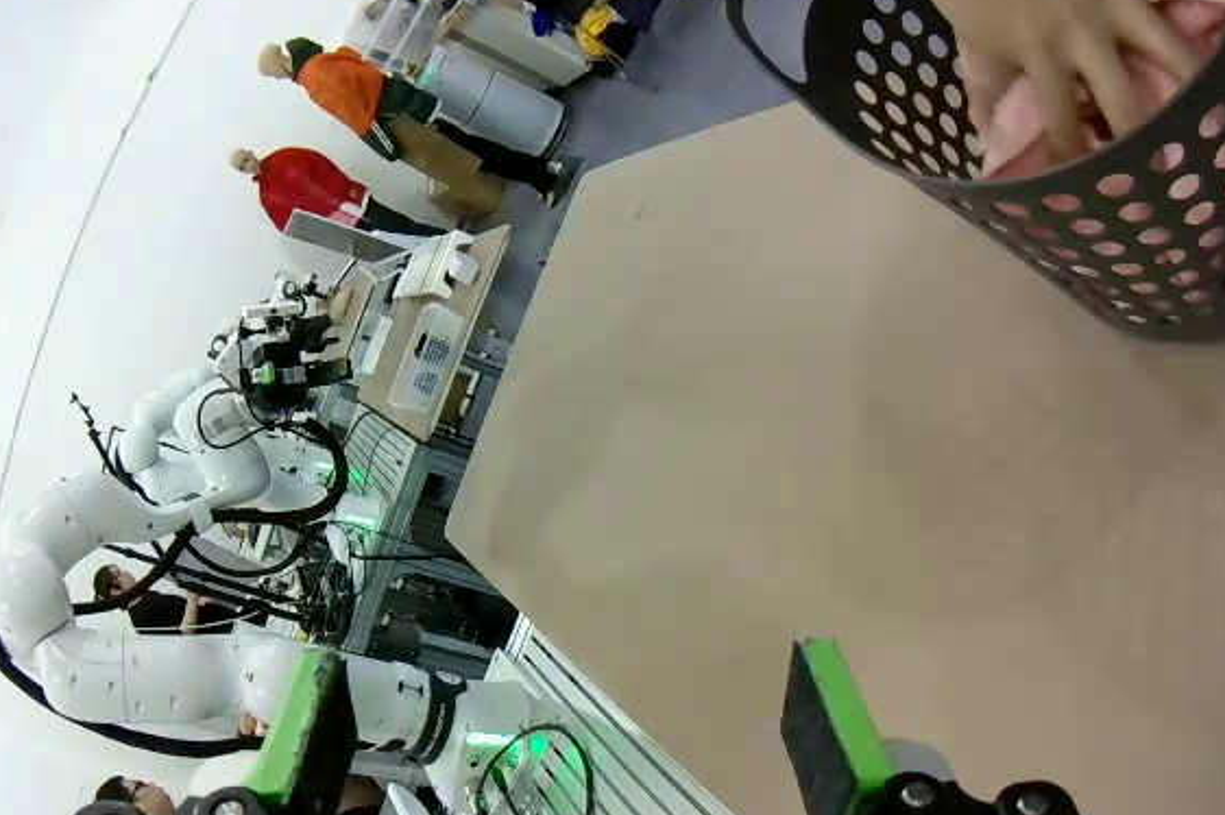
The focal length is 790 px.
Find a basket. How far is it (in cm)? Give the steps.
Pixel: (417, 388)
Endpoints: (410, 408), (448, 311)
Size in the image = √((448 − 410)² + (408 − 311)²) = 104 px
Physical size ≈ 28.9 cm
Distance = focal length × physical size ÷ size in the image = 790 × 28.9 ÷ 104 = 219.5 cm
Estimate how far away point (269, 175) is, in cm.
338.8
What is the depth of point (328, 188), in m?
3.48
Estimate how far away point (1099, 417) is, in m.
0.35
